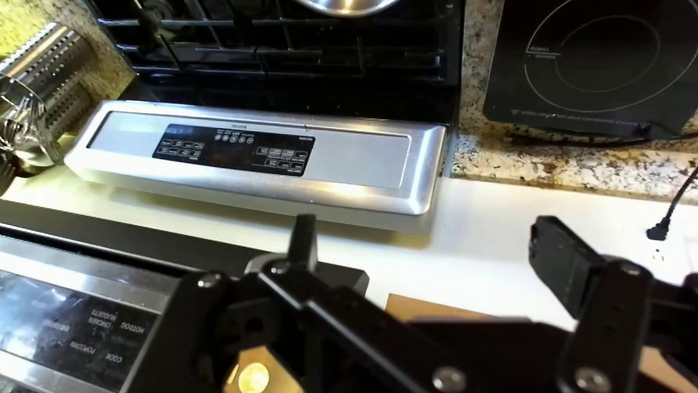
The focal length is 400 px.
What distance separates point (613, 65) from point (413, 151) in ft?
0.982

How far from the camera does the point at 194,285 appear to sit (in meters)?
0.104

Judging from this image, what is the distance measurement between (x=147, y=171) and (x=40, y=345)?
1.792ft

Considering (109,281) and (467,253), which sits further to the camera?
(467,253)

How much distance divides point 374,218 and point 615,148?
1.552 feet

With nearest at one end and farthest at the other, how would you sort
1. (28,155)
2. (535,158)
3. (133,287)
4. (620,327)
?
(620,327), (133,287), (535,158), (28,155)

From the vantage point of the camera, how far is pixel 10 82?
855 millimetres

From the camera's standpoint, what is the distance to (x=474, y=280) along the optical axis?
2.140 ft

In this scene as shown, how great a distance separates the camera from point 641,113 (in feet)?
1.989

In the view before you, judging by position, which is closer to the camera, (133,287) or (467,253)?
(133,287)

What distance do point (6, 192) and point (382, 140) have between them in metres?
0.915

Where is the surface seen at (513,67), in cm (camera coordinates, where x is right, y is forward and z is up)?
(24.3, 60.0, 19.4)

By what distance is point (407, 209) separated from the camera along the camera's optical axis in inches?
23.73

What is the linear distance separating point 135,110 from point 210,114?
19.0 centimetres

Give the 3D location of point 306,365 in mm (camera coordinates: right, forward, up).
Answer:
(-11, 101, -42)

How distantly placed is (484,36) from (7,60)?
1005mm

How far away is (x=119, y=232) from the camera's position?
0.331 m

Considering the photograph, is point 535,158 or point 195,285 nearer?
point 195,285

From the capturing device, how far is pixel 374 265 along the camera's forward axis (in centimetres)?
69.5

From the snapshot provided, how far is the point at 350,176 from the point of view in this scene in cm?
64.5

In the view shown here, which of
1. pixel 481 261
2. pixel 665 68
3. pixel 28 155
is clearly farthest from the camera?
pixel 28 155

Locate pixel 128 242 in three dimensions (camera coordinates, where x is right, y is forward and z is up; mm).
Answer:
(-177, 319, -36)

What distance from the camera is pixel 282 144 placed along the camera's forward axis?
70.7 centimetres
